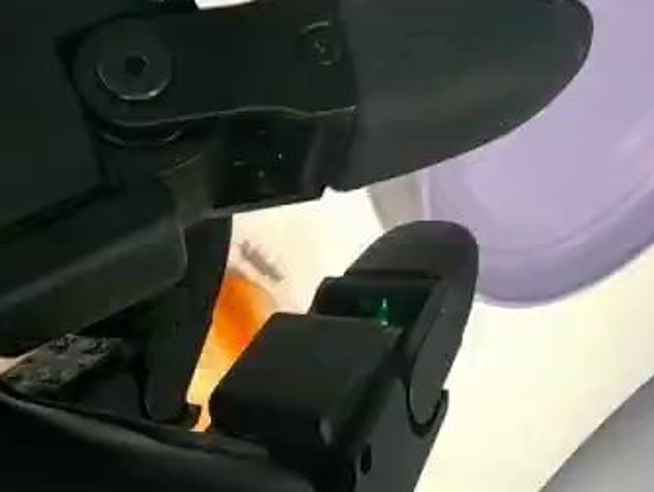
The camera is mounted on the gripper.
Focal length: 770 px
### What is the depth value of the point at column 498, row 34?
9.7 centimetres

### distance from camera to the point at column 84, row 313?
7.8 centimetres

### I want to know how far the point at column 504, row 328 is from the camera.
38.2 centimetres

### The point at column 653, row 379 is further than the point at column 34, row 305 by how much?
50.8 centimetres

